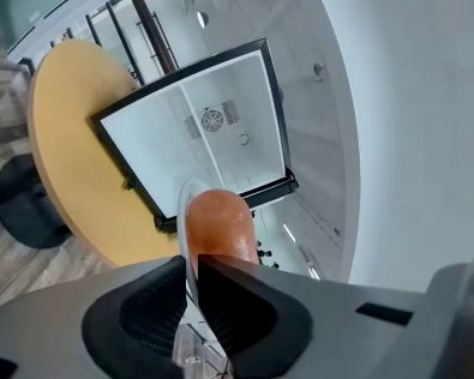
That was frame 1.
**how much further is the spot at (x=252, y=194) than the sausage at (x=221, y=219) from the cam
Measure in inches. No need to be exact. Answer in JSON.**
{"result_in": 19}

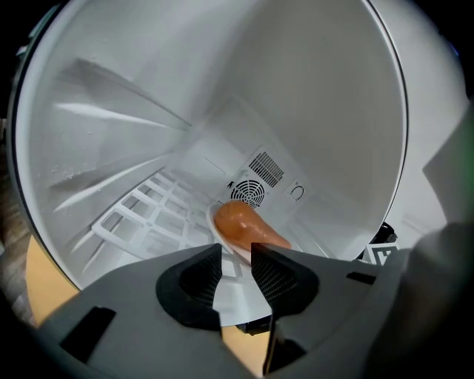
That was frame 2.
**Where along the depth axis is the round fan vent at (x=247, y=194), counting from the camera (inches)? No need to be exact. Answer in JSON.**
{"result_in": 10}

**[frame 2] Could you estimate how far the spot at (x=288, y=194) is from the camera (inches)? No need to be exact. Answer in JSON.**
{"result_in": 11}

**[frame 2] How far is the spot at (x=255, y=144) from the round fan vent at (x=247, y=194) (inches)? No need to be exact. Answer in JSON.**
{"result_in": 4}

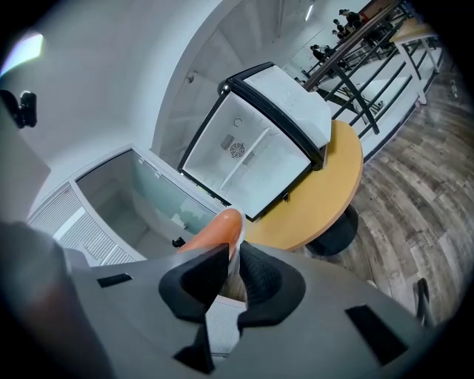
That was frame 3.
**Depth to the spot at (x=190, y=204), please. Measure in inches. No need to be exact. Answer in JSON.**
{"result_in": 62}

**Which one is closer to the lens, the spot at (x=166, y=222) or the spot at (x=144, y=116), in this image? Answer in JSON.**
{"result": "spot at (x=144, y=116)"}

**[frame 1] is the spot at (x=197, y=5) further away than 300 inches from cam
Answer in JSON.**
{"result": false}

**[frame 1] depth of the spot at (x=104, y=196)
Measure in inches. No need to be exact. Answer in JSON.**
{"result_in": 14}

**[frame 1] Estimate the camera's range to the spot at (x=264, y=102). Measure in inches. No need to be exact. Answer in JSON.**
{"result_in": 18}

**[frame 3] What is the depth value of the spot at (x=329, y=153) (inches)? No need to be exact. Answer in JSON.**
{"result_in": 15}

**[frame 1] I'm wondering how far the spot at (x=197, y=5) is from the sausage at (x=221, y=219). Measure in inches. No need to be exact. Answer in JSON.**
{"result_in": 201}

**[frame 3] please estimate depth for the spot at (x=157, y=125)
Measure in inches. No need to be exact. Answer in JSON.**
{"result_in": 47}

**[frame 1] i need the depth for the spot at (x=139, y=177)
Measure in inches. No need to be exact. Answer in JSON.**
{"result_in": 19}

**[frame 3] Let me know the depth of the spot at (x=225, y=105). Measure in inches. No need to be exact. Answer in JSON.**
{"result_in": 15}

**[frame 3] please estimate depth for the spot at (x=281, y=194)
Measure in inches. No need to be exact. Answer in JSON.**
{"result_in": 19}

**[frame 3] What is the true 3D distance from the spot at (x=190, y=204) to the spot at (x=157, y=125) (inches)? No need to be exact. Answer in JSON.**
{"result_in": 47}

